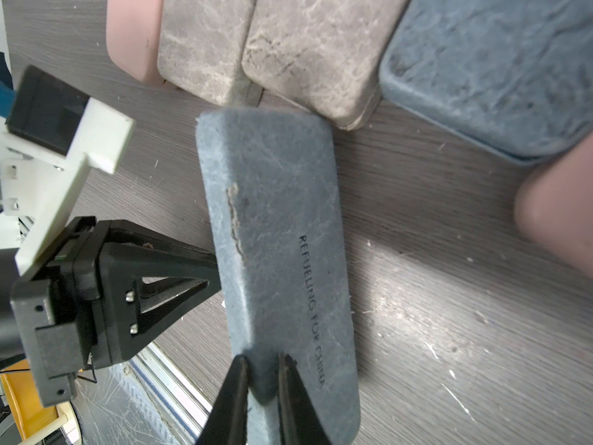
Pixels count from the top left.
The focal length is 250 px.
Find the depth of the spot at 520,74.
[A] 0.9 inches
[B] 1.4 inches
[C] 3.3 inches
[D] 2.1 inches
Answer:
C
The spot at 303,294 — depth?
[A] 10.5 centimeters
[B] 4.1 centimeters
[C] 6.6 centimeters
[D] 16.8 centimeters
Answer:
A
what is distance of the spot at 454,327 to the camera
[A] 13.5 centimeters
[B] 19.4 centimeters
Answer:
A
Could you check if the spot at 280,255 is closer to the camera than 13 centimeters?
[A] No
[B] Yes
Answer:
B
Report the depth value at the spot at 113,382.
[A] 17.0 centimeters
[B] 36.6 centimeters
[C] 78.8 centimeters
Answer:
B
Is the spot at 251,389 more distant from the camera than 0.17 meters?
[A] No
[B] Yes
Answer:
A
